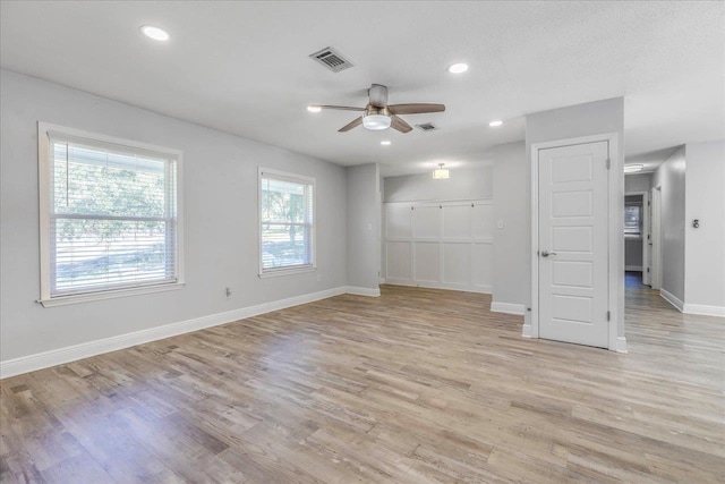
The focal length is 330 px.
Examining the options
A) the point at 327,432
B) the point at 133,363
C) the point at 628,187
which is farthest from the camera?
the point at 628,187

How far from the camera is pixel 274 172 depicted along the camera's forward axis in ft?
17.5

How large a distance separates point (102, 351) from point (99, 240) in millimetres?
1151

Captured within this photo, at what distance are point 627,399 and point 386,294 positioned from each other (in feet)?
15.3

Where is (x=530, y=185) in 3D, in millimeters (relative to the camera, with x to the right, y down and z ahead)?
(1954, -658, 3816)

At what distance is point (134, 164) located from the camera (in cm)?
370

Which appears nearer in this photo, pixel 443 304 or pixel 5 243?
pixel 5 243

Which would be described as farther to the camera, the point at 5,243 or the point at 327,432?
the point at 5,243

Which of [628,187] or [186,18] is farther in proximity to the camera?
[628,187]

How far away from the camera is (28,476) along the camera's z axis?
1679 mm

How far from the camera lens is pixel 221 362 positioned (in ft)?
10.4

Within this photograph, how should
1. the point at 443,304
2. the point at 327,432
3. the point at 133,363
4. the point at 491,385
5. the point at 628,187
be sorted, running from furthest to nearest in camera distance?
the point at 628,187 > the point at 443,304 > the point at 133,363 > the point at 491,385 > the point at 327,432

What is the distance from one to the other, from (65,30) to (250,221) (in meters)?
2.99

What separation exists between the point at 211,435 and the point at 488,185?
255 inches

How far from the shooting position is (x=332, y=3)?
2.00 m

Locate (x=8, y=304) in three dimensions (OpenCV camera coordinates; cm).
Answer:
(-308, 54, 286)

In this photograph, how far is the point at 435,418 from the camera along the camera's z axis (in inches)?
86.0

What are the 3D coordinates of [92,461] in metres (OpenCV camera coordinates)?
(-1.47, 1.20, 1.79)

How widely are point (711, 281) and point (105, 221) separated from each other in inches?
321

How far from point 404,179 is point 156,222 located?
550 cm

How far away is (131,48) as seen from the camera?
2490 mm

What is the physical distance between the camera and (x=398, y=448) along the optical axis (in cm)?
189

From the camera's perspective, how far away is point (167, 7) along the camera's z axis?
2.04 m
